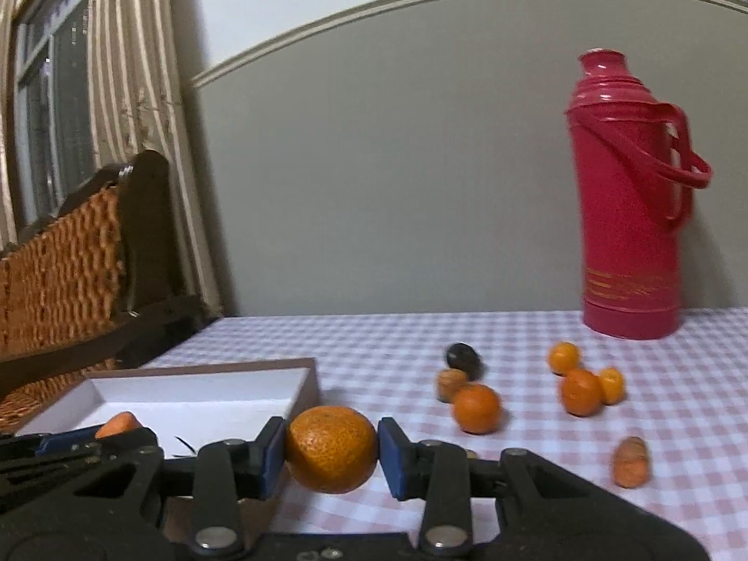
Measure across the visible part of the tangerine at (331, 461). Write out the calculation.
True span ≈ 3.0 cm
Edges: (331, 405), (331, 494)
Span in the image = 494 - 405 = 89 px
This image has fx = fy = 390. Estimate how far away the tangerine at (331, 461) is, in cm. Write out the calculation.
Distance = focal length * true span / span in the image = 390 * 3.0 / 89 = 13.1 cm
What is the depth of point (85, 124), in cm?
109.7
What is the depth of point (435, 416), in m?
0.32
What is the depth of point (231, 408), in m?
0.40
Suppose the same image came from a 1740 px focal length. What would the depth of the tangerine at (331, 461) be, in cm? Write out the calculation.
Distance = focal length * true span / span in the image = 1740 * 3.0 / 89 = 58.7 cm
